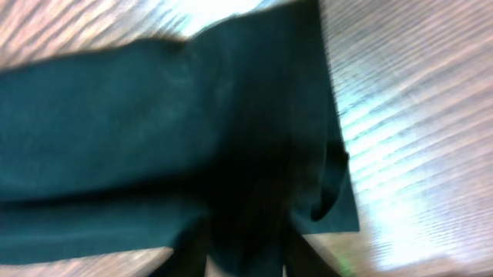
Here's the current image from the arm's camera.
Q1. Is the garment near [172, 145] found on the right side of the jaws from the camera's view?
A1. no

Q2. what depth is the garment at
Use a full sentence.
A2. The z-distance from the camera to the garment is 16.4 cm.

